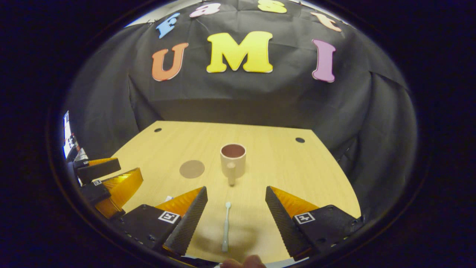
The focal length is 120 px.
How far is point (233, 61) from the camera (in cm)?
48.2
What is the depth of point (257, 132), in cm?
63.1
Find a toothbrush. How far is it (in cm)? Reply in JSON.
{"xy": [225, 226], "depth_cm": 22.7}
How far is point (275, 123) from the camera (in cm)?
66.1
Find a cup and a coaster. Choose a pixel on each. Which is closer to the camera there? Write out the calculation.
Cup: pixel (232, 159), depth ≈ 31.2 cm
Coaster: pixel (192, 168), depth ≈ 40.2 cm
Compare the depths: 31.2 < 40.2
Closer: cup
